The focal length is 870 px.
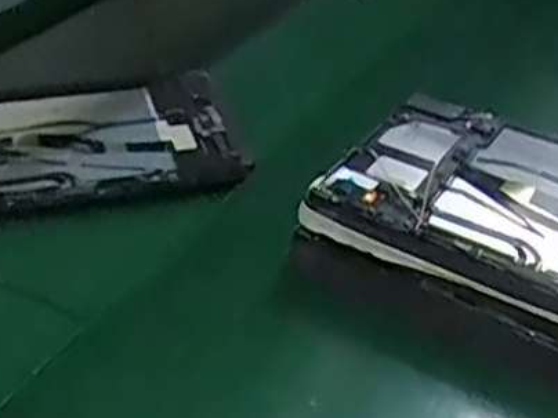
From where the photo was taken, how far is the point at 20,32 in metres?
0.705

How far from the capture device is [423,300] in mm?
483

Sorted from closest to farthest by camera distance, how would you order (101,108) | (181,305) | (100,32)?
(181,305)
(101,108)
(100,32)

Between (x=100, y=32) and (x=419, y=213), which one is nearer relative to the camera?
(x=419, y=213)

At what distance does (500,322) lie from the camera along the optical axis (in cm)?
46.4

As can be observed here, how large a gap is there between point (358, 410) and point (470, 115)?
22.3 cm

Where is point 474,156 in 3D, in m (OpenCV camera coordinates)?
(0.120, -0.032, 0.542)

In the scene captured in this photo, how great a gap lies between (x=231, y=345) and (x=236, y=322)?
1.9 centimetres

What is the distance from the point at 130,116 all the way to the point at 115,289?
0.184 metres

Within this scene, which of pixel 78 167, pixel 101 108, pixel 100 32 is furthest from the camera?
pixel 100 32

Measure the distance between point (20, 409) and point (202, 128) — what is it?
277mm

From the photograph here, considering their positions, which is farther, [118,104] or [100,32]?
[100,32]

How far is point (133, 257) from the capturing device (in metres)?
0.534

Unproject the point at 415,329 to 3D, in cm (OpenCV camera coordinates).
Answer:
(7.4, 6.6, 47.9)

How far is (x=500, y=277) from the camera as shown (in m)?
0.454

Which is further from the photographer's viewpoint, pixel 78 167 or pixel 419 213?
pixel 78 167

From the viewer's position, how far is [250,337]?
479 millimetres

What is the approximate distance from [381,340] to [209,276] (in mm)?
113

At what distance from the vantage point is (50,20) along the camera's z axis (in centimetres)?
76.1

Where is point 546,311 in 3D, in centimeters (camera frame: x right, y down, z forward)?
(13.5, 5.2, 44.7)

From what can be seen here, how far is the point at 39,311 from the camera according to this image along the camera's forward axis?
49.9 cm

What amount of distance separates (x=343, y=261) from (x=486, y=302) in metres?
0.083

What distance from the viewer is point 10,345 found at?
0.472 metres
